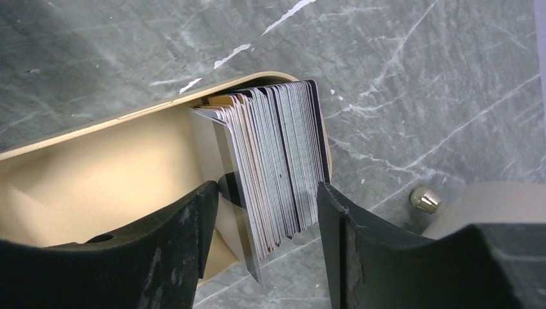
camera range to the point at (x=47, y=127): 14.5 centimeters
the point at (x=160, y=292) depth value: 7.5 centimeters
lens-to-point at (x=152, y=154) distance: 17.0 centimeters
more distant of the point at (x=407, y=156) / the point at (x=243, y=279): the point at (x=407, y=156)
